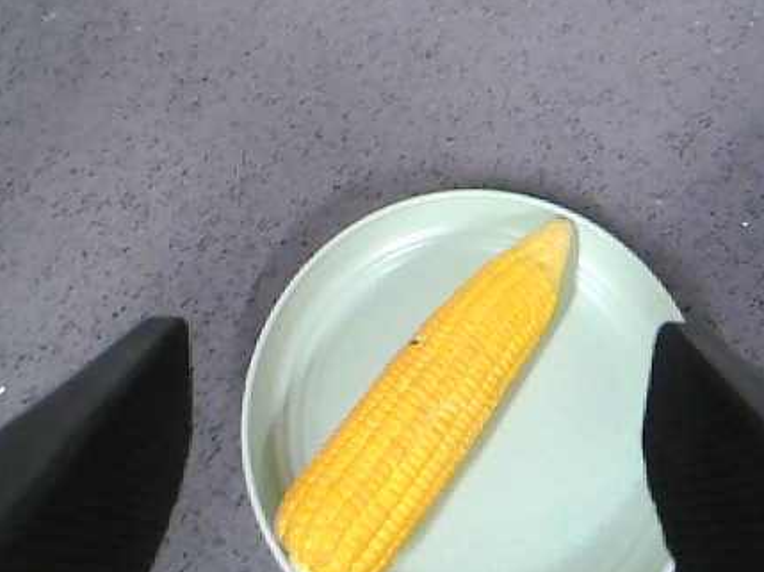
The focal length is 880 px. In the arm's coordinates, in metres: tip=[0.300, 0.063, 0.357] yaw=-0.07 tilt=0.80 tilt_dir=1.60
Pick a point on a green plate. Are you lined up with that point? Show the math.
Green plate: pixel (568, 515)
Where the gripper would land if lowered straight down: (477, 507)
Offset right in the picture ≈ 0.036 m
Offset up in the picture ≈ -0.003 m
Picture right, in the arm's axes = (cos(yaw), sin(yaw)) = (cos(-0.07), sin(-0.07)) = (0.998, -0.070)
Picture up, in the arm's axes = (-sin(yaw), cos(yaw)) = (0.070, 0.998)
Move = offset right × picture right + offset up × picture up = 0.036 × (0.998, -0.070) + (-0.003) × (0.070, 0.998) = (0.036, -0.006) m
Goal = tip + move = (0.300, 0.063) + (0.036, -0.006) = (0.336, 0.057) m
Distance to move = √(0.036² + (-0.006)²) = 0.036 m
Lined up (within 0.02 m)? 0.036 ≥ 0.02, so no
